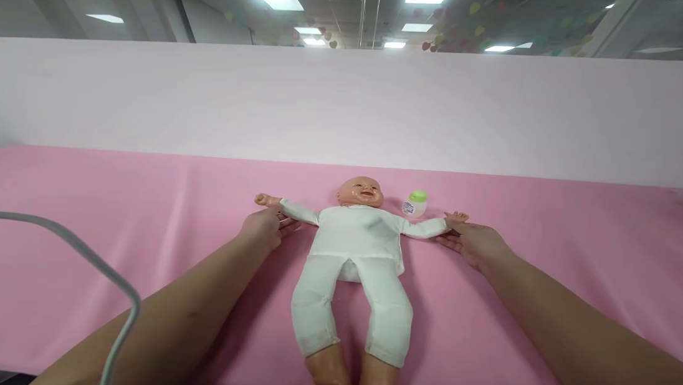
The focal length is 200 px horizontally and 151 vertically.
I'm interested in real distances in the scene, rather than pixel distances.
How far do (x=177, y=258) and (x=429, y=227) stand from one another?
491mm

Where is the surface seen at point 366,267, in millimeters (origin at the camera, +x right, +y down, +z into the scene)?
(36, 145, 288)

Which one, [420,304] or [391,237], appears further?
[391,237]

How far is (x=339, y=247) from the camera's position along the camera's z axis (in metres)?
0.332

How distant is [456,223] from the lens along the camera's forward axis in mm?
368

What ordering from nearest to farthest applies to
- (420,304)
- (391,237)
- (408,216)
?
1. (420,304)
2. (391,237)
3. (408,216)

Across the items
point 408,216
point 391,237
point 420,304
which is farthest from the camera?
point 408,216

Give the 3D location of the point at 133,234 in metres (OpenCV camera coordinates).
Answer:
(-0.443, 0.119, 0.428)

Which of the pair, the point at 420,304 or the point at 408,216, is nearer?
the point at 420,304

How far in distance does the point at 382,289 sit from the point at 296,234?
0.228 m

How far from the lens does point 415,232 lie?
0.408m

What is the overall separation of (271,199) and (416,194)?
1.094 ft

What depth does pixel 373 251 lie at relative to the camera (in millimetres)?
325

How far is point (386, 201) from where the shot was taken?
55.8 centimetres

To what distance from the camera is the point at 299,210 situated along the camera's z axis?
0.441m

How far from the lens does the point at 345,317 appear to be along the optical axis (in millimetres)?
279

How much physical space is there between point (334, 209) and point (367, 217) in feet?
0.290

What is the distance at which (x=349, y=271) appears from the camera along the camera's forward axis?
313 mm

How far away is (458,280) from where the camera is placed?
0.330 metres

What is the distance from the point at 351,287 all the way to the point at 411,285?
0.100 m

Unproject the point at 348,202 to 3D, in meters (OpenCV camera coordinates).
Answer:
(0.015, 0.029, 0.443)

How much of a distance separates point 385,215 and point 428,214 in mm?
207
